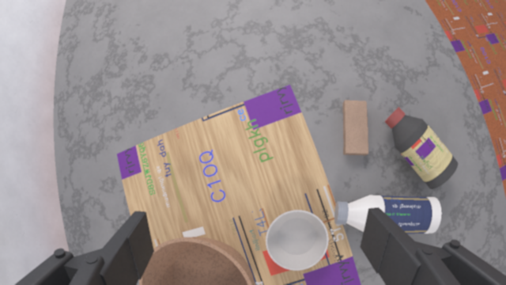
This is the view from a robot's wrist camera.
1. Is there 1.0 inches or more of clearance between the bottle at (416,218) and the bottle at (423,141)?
no
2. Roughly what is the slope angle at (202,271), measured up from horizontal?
about 0 deg
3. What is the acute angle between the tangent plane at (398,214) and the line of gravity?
about 85 deg
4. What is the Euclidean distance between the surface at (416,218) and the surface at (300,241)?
about 6.4 inches
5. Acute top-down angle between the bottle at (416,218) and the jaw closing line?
about 6 deg
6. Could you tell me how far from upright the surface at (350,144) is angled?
about 90 deg
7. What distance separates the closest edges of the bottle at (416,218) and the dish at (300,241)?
about 0.5 inches
